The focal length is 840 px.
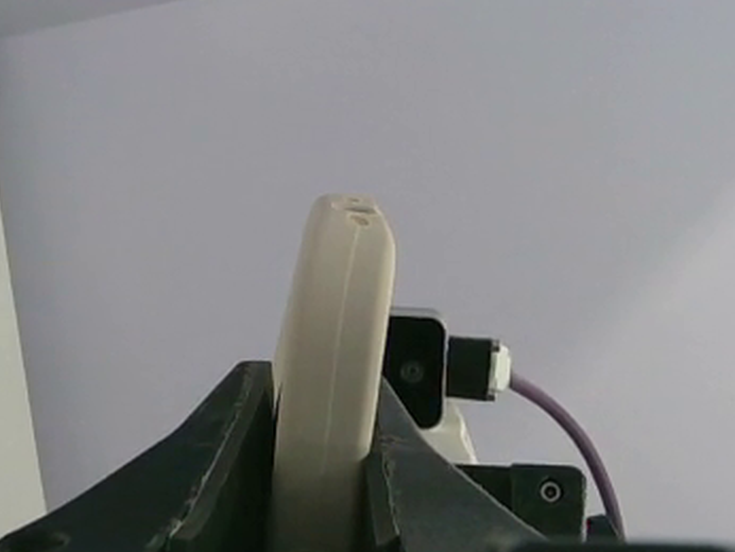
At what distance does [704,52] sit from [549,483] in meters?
0.763

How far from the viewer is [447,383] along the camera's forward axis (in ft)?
1.006

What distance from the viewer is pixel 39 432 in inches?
33.43

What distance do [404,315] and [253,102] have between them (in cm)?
63.2

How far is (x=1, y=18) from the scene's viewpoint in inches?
33.97

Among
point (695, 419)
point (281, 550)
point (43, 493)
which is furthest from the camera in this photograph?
point (695, 419)

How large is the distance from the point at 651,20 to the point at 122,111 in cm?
58.2

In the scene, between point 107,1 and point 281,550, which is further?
point 107,1

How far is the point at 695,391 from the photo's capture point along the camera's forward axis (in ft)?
2.859

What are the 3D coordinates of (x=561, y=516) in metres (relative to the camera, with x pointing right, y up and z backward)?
(0.066, -0.082, -0.283)

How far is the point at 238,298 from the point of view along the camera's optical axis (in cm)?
87.1

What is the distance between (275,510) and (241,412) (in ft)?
0.052

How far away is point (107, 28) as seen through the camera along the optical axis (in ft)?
2.973

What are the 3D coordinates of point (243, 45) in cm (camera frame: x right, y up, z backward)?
(-13.5, 24.9, -90.4)

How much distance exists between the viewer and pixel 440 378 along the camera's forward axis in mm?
300

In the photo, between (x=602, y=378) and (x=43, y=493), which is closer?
(x=43, y=493)

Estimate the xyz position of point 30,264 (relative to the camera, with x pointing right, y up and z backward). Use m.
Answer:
(-0.357, 0.012, -0.872)

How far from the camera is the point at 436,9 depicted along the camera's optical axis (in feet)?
2.990

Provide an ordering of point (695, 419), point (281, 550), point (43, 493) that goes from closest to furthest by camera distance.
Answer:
point (281, 550), point (43, 493), point (695, 419)

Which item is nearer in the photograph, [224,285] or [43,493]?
[43,493]

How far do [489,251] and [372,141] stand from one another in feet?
0.559

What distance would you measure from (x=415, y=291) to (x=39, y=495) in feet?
1.379

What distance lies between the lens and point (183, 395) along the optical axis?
2.815ft
